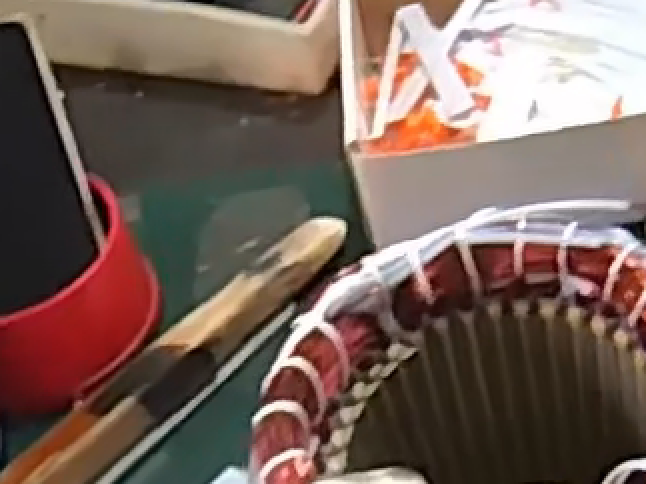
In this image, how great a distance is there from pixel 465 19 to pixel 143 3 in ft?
0.68

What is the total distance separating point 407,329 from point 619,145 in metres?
0.21

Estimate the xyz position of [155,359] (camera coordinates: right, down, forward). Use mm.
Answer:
(-77, 54, 578)

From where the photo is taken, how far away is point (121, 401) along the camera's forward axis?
56.6 cm

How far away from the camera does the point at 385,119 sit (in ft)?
2.07

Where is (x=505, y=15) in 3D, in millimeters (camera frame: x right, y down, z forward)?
(103, -129, 655)

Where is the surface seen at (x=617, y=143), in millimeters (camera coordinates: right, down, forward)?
(142, -48, 553)

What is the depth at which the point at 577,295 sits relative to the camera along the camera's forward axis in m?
0.38

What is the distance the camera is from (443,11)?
69.2 cm

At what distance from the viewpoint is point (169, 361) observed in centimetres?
57.7

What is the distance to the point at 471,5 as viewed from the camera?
26.36 inches

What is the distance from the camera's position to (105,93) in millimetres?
772

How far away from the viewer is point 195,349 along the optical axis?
1.901ft

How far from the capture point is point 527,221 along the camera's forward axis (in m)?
0.37
